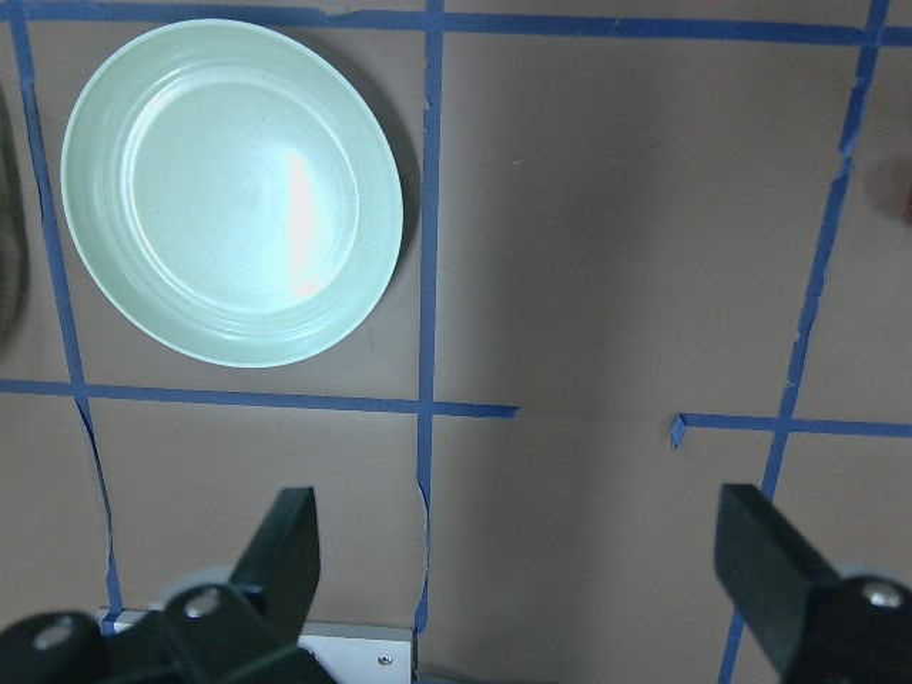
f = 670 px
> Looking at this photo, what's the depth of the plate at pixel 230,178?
~39.2 centimetres
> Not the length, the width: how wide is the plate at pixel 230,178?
~19.5 centimetres
